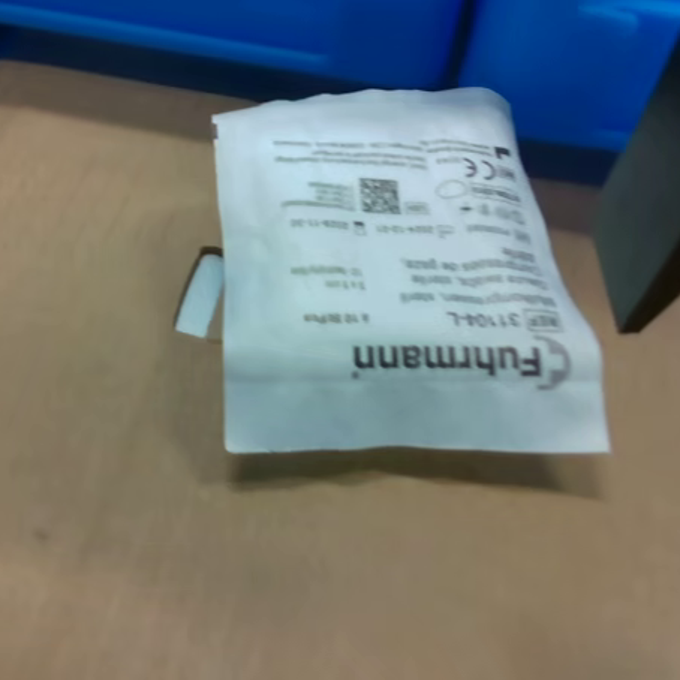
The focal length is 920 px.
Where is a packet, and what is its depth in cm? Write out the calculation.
Location: (402, 277)
Edge pixels: (226, 280), (556, 269)
Size in pixels = √((556 − 226)² + (280 − 269)²) = 330 px
True size ≈ 6.7 cm
Depth = focal length × true size ÷ size in pixels = 920 × 6.7 ÷ 330 = 18.7 cm
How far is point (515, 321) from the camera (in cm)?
17.6
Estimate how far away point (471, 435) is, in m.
0.172
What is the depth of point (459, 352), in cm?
17.2
